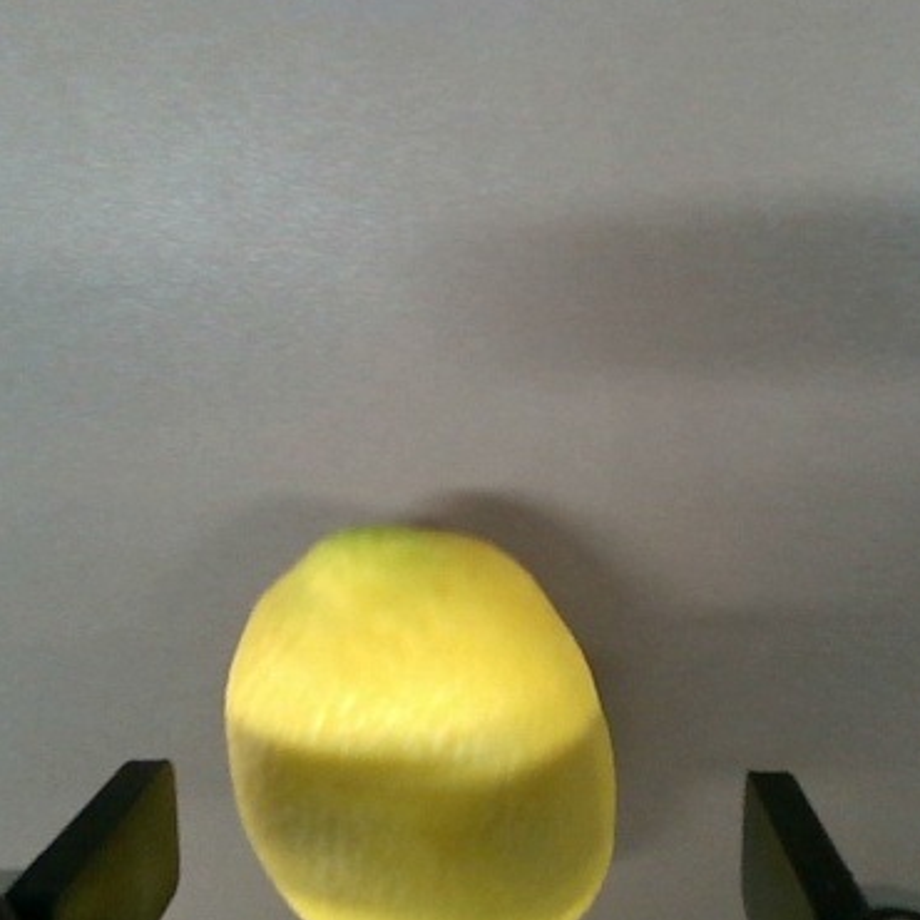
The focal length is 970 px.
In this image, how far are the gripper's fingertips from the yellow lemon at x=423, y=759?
About 0.028 metres

